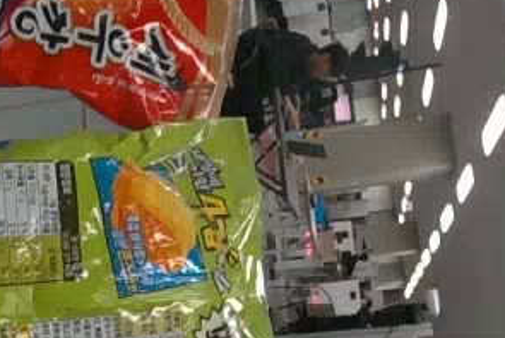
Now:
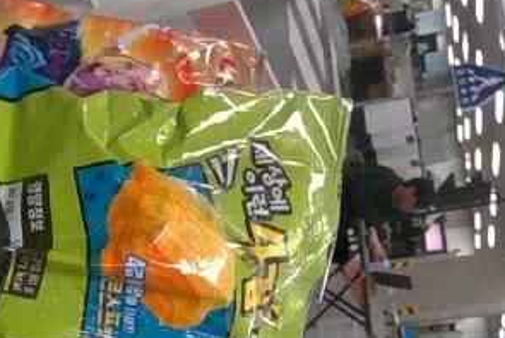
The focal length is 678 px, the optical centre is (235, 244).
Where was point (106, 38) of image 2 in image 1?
out of view
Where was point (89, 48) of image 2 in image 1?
out of view
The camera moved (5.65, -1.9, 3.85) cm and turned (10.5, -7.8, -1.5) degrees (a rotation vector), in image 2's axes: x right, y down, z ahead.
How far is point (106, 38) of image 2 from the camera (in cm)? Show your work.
Match in image 1: out of view, so can't triangulate
Depth by eye ≈ 37.5 cm
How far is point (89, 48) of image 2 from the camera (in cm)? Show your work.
Match in image 1: out of view, so can't triangulate
Depth by eye ≈ 36.9 cm
